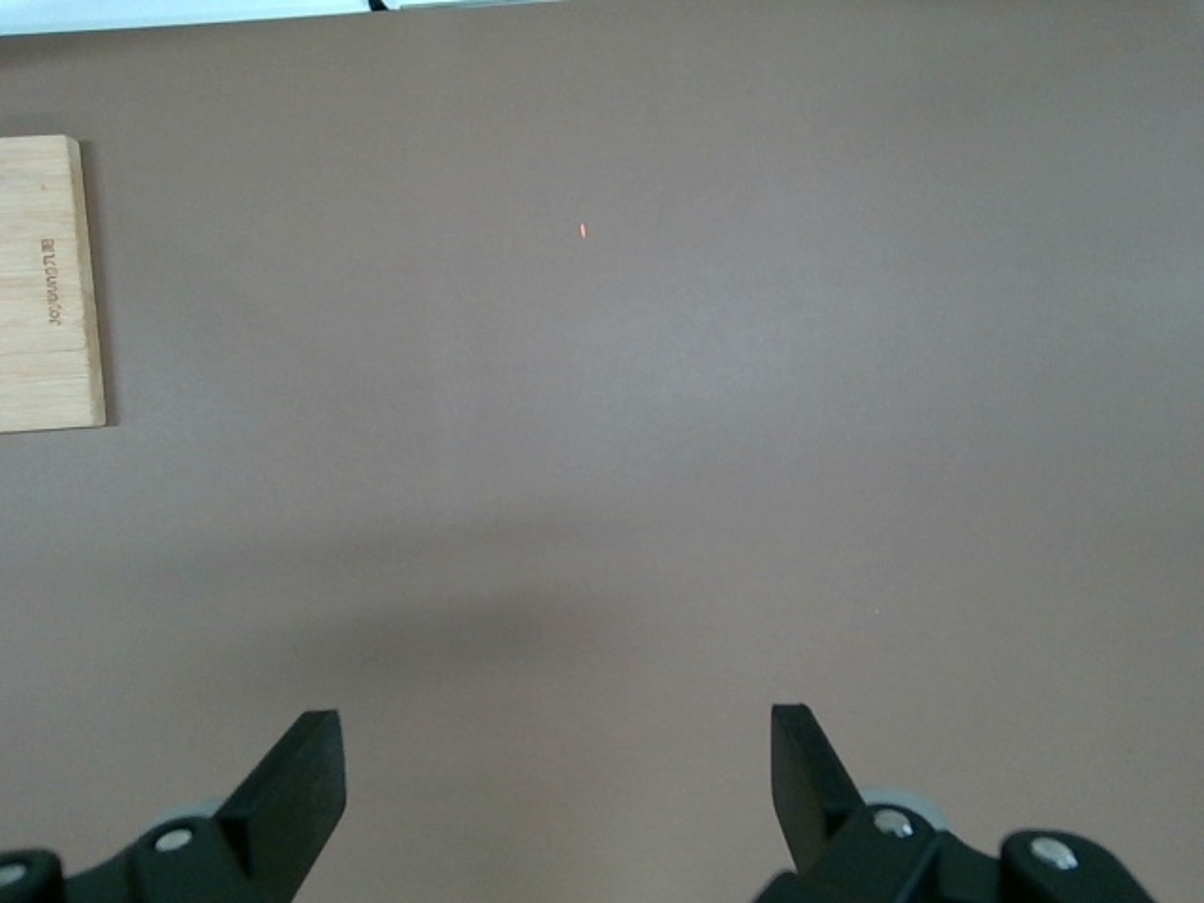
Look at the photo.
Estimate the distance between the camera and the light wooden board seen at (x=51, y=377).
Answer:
Looks like 59.5 cm.
